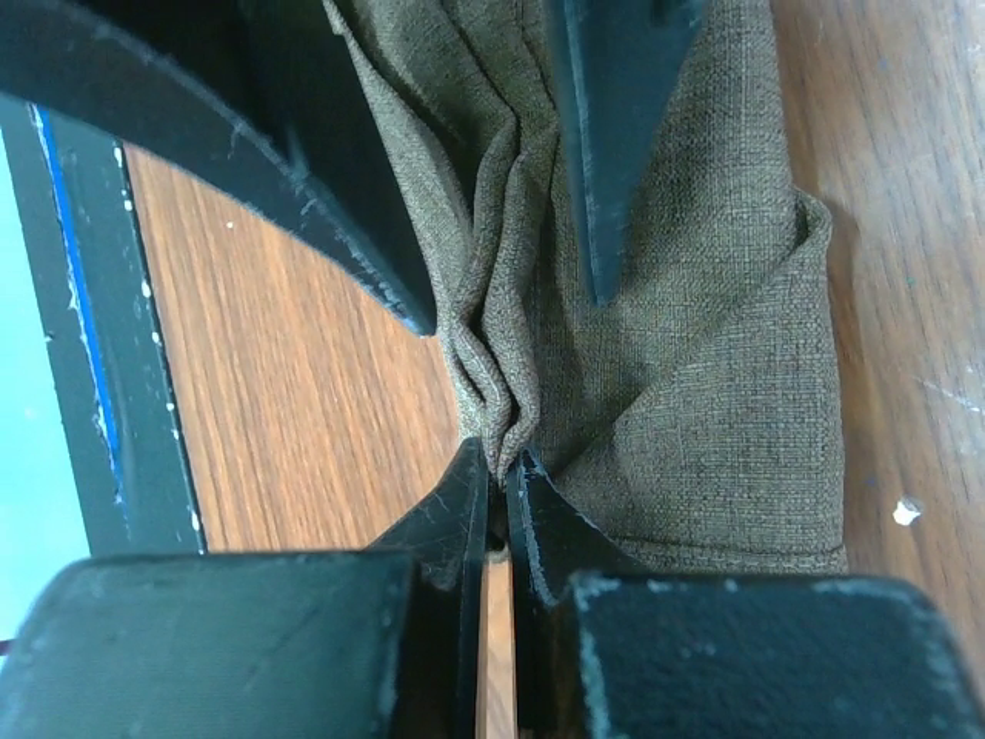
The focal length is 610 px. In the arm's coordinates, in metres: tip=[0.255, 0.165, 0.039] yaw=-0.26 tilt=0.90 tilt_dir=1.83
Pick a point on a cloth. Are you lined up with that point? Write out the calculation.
Cloth: at (674, 407)
Spot straight below the gripper: (558, 428)
Offset right in the picture ≈ 0.041 m
Offset up in the picture ≈ 0.014 m
Picture right, in the arm's axes = (cos(yaw), sin(yaw)) = (cos(-0.26), sin(-0.26)) = (0.966, -0.257)
Picture up, in the arm's axes = (-sin(yaw), cos(yaw)) = (0.257, 0.966)
Move = offset right × picture right + offset up × picture up = 0.041 × (0.966, -0.257) + 0.014 × (0.257, 0.966) = (0.043, 0.003) m
New position = tip + move = (0.255, 0.165) + (0.043, 0.003) = (0.298, 0.168) m
Length of the move = √(0.043² + 0.003²) = 0.043 m
Lined up (within 0.02 m)? 0.043 ≥ 0.02, so no
